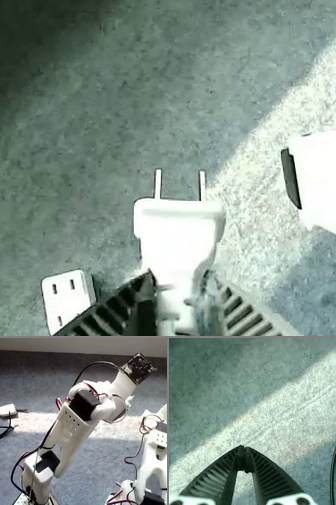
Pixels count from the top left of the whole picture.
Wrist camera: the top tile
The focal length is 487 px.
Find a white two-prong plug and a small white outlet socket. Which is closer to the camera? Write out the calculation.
White two-prong plug: at (178, 230), depth ≈ 13.4 cm
Small white outlet socket: at (67, 297), depth ≈ 31.9 cm
Compare the depths: 13.4 < 31.9
Closer to the camera: white two-prong plug
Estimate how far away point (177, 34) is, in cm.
39.6
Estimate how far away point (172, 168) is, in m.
0.360
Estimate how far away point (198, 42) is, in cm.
39.2
